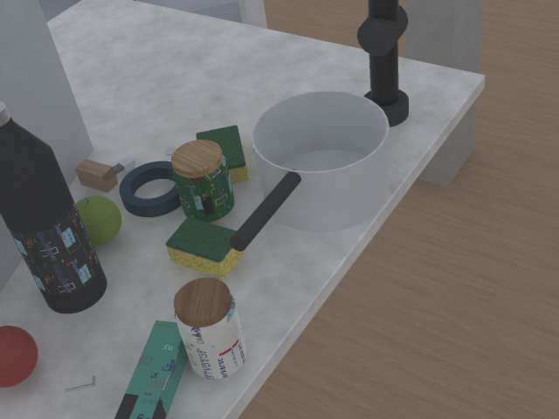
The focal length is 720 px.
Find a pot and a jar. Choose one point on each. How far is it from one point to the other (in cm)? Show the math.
Pot: at (319, 146), depth ≈ 118.7 cm
Jar: at (203, 181), depth ≈ 104.0 cm
Difference across the image ≈ 18.6 cm
Depth difference = 118.7 − 104.0 = 14.7 cm
Straight-line distance = √(difference across the image² + depth difference²) = √(18.6² + 14.7²) = 23.7 cm
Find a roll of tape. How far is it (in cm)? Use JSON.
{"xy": [149, 204], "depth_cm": 111.1}
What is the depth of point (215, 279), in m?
0.852
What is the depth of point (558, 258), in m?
2.186
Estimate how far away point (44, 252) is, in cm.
91.6
